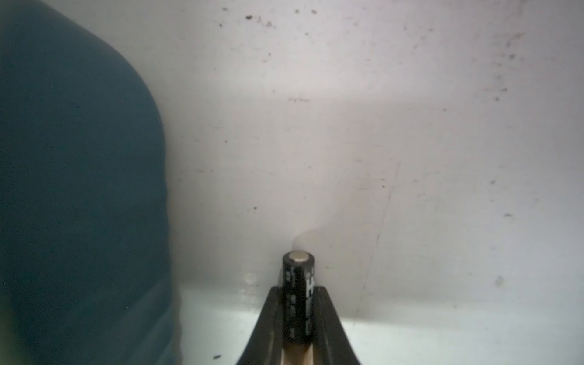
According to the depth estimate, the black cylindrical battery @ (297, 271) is 3.2 in from the camera.
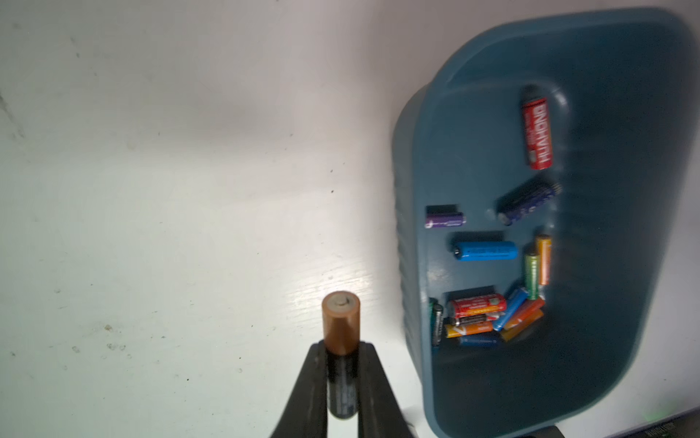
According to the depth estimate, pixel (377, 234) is 7.4 in from the camera.
